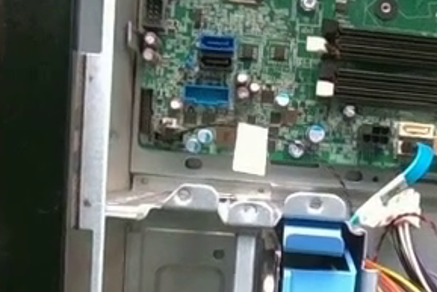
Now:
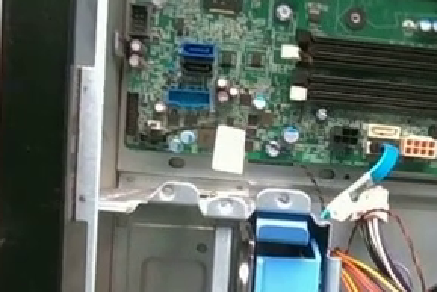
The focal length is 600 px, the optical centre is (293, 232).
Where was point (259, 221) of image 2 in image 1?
[287, 229]
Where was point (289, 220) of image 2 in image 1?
[321, 228]
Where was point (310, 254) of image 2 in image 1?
[344, 267]
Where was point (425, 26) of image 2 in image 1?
out of view
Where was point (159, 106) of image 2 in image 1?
[175, 103]
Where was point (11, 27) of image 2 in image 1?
[6, 8]
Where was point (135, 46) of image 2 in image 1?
[149, 38]
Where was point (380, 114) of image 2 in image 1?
[412, 111]
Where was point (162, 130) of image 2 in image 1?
[178, 129]
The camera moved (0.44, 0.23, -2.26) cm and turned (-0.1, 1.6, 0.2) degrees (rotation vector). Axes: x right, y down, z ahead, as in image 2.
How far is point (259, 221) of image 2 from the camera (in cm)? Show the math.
Match in image 1: (287, 229)
Lens distortion: small
With the camera's turn undone = (287, 229) rotated by (0.1, -1.6, -0.2) degrees = (270, 228)
Parallax in x = 270 - 259 = 11 px
Pixels from centre = 270 - 293 = -23 px
Depth = (focal length × move right - pixels from centre × move ahead) / parallax = (600 × 0.44 - (-23) × (-2.26)) / 11 = (264 - 51.98) / 11 = 212.02 / 11 = 19.3 cm
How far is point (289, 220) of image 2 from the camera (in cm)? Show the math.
Match in image 1: (321, 228)
Lens distortion: small
With the camera's turn undone = (321, 228) rotated by (0.1, -1.6, -0.2) degrees = (304, 227)
Parallax in x = 304 - 289 = 15 px
Pixels from centre = 304 - 293 = 11 px
Depth = (focal length × move right - pixels from centre × move ahead) / parallax = (600 × 0.44 - 11 × (-2.26)) / 15 = (264 - (-24.86)) / 15 = 288.86 / 15 = 19.3 cm
